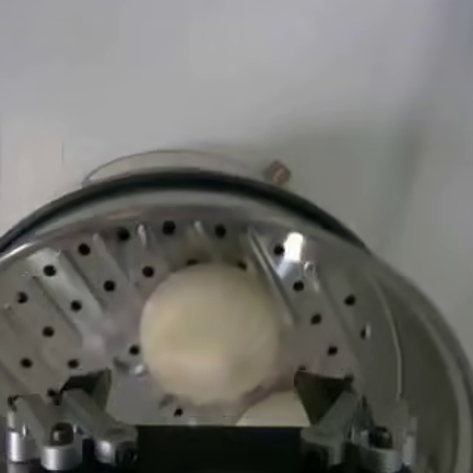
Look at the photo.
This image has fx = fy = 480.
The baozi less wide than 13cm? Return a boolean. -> True
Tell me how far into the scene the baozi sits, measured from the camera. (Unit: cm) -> 24.2
